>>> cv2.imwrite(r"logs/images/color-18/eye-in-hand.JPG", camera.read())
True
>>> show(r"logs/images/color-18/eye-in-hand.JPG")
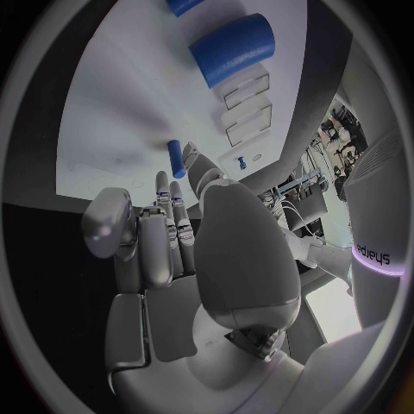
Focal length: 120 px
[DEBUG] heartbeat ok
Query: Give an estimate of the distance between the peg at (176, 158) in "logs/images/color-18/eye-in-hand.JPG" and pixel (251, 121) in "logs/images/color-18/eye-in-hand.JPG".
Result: Approximately 10.5 centimeters.
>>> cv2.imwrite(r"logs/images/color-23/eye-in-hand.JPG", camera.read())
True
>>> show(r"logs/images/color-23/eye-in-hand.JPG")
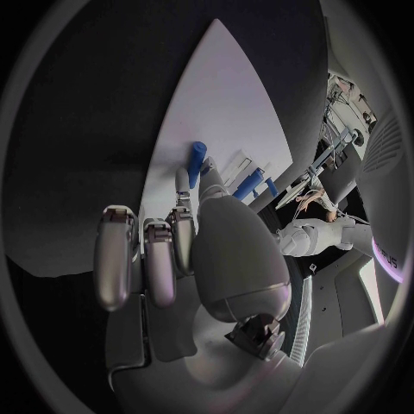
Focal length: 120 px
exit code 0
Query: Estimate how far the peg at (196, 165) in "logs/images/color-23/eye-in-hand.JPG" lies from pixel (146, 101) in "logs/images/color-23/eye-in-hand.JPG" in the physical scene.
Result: Approximately 6.9 centimeters.
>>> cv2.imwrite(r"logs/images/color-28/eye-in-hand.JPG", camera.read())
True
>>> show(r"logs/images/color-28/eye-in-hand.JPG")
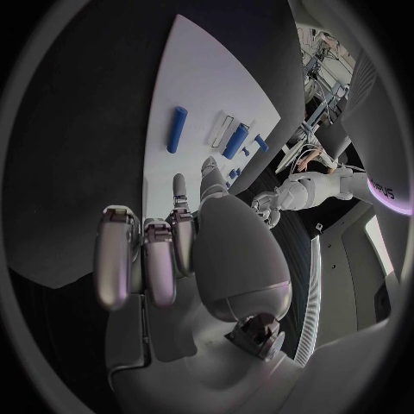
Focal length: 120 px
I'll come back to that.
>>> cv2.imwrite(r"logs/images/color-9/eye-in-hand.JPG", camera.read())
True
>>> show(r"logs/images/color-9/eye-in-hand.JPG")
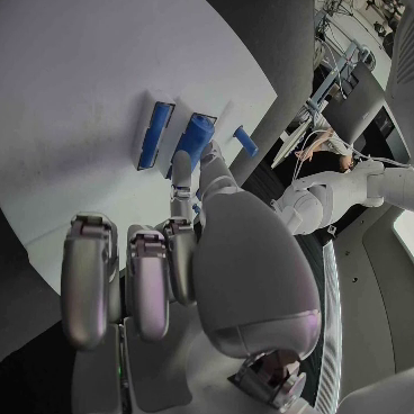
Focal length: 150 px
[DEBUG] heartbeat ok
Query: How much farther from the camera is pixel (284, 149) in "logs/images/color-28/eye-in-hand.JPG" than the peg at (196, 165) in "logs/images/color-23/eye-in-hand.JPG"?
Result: 112.3 centimeters.
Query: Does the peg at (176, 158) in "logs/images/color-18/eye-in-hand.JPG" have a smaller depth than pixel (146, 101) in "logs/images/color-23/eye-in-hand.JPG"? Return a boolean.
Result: False
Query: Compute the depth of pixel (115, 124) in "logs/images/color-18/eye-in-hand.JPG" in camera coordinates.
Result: Approximately 8.8 centimeters.
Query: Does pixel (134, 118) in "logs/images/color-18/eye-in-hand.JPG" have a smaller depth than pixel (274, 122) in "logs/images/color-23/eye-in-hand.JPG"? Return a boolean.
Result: True
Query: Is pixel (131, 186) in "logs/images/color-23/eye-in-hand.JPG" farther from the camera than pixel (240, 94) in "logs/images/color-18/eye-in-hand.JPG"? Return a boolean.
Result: True
